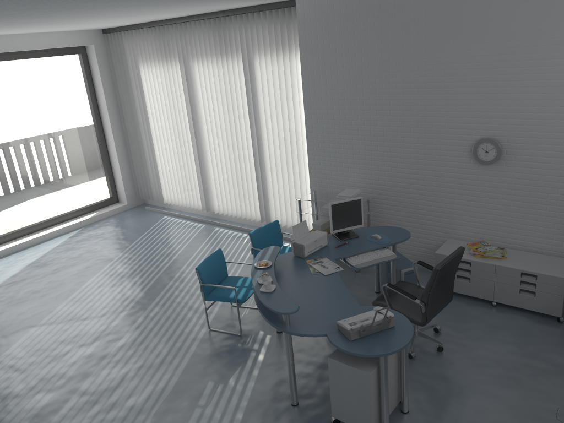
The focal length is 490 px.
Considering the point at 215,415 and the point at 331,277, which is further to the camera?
the point at 331,277

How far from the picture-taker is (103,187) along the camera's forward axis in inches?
361

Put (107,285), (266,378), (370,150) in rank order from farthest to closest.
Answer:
(107,285), (370,150), (266,378)

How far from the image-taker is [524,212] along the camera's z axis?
4964 mm

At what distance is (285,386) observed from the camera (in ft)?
13.6

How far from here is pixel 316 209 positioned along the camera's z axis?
20.6 ft

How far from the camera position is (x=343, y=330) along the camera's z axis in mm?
3458

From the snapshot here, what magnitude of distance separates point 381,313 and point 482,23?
299 cm

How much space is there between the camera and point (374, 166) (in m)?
5.87

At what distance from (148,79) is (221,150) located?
1.86 m

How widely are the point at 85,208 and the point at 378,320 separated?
6892mm

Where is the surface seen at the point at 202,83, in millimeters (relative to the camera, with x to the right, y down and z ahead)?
(-1191, -1907, 7307)

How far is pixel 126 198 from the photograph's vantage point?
9.19 metres

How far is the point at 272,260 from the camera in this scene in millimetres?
4415

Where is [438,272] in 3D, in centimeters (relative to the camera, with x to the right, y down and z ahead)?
(125, 49, 390)

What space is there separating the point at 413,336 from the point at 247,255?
2904mm

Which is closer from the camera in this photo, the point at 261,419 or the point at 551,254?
the point at 261,419

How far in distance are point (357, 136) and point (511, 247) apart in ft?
6.95

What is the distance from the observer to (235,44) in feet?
21.7

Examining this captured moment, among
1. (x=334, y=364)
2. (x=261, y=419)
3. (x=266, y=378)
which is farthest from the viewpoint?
(x=266, y=378)

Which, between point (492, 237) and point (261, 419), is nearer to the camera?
point (261, 419)

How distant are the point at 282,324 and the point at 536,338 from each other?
2456mm

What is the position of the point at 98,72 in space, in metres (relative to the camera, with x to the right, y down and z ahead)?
(-3.16, -2.39, 8.43)
